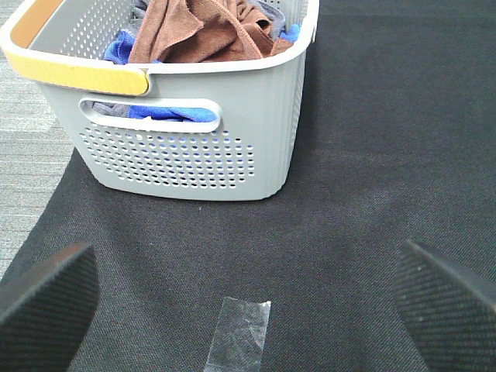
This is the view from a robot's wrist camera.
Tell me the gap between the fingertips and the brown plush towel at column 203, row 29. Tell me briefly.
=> The brown plush towel at column 203, row 29 sits 390 mm from the gripper's fingertips.
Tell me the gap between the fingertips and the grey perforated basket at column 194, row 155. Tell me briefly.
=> The grey perforated basket at column 194, row 155 sits 251 mm from the gripper's fingertips.
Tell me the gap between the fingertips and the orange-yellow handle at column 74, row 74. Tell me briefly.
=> The orange-yellow handle at column 74, row 74 sits 243 mm from the gripper's fingertips.
